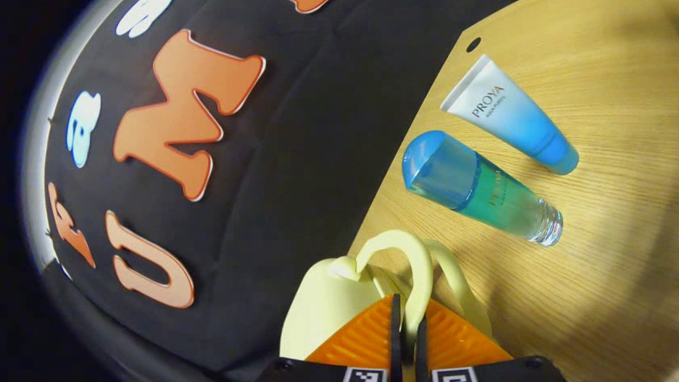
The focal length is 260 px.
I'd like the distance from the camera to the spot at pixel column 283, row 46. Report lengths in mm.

532 millimeters

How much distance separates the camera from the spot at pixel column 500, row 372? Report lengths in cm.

5.4 centimeters

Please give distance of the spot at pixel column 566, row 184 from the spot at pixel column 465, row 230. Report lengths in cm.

15.8 centimeters

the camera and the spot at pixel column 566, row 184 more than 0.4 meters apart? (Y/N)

N

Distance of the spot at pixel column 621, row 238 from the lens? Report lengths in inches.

4.3 inches

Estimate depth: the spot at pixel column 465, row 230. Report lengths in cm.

31.5 centimeters

